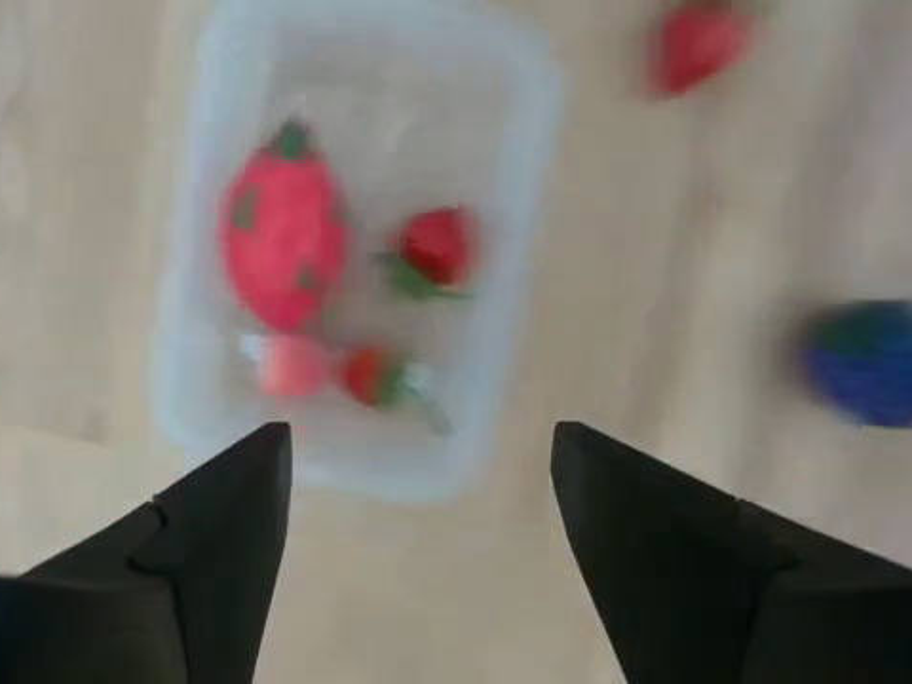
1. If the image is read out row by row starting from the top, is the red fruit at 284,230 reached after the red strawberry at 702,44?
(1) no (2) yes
2
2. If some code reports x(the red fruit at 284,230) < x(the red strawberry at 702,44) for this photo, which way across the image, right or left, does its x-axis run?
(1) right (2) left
1
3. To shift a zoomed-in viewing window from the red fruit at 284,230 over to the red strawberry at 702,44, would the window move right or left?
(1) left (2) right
2
